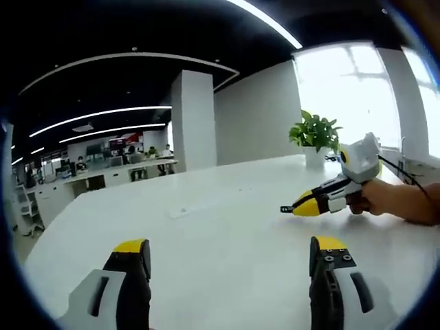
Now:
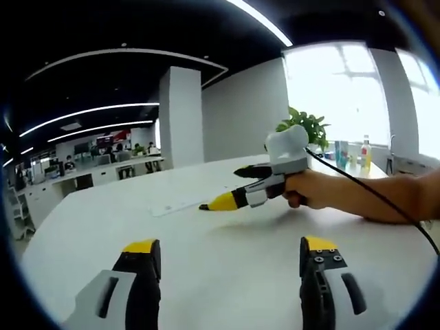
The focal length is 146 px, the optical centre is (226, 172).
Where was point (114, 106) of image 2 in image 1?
[126, 109]
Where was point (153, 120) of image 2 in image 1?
[166, 123]
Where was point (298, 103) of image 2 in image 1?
[310, 106]
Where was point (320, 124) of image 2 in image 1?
[332, 127]
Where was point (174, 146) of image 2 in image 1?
[187, 149]
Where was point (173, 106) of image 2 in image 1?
[185, 110]
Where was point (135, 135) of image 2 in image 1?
[147, 138]
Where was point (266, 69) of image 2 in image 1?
[277, 72]
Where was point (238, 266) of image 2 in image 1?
[253, 270]
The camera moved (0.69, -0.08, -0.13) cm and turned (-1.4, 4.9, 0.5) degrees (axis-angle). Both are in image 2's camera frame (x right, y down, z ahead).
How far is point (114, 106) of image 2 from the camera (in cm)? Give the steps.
In image 1: (126, 109)
Lens distortion: too large to triangulate
Depth ≈ 331.3 cm
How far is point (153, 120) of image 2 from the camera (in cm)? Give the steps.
In image 1: (166, 123)
Lens distortion: too large to triangulate
Depth ≈ 469.0 cm
